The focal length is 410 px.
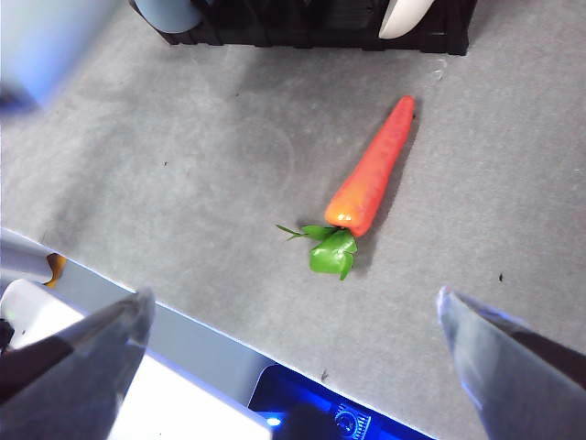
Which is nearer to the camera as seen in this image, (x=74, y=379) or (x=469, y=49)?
(x=74, y=379)

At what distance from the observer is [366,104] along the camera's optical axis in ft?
1.38

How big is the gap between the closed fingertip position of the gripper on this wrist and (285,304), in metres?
0.26

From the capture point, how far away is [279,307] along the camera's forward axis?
388 millimetres

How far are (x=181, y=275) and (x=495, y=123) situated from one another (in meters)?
0.34

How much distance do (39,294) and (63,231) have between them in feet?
0.28

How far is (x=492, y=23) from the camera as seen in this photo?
38.9 cm

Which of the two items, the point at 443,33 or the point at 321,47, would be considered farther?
the point at 321,47

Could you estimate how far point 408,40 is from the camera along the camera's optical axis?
0.40m

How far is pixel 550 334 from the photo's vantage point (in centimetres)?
29.5

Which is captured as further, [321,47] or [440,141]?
[321,47]

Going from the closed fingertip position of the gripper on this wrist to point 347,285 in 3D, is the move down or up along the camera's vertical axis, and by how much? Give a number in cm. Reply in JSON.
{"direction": "down", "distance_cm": 3.4}

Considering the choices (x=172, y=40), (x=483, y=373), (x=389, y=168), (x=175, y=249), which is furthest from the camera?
(x=172, y=40)

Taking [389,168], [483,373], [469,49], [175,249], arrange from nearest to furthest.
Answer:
[483,373], [389,168], [469,49], [175,249]

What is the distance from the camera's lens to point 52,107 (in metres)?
0.66

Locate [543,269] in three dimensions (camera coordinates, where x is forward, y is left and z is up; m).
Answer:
(0.309, -0.181, -0.038)

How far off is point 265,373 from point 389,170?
78.4 centimetres

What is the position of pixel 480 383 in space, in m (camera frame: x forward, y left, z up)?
(0.111, -0.048, -0.044)

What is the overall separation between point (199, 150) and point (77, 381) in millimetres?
428

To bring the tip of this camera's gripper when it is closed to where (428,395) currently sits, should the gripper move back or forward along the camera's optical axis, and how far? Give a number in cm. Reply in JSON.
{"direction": "forward", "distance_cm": 18.1}

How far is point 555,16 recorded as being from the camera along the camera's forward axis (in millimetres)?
366

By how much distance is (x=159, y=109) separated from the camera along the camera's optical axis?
1.813 ft

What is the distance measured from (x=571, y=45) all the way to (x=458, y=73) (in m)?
0.09

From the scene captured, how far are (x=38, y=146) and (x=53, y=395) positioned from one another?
68.1cm

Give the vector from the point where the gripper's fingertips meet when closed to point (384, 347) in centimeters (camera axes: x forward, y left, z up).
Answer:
(20.5, -6.9, -8.0)

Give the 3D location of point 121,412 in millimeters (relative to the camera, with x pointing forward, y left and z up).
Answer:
(424, 183, -198)

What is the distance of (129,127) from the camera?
0.57 meters
